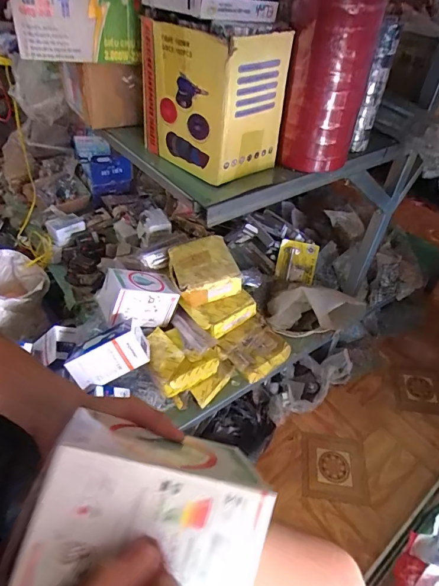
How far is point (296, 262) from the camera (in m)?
1.058
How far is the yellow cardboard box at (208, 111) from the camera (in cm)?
52.1
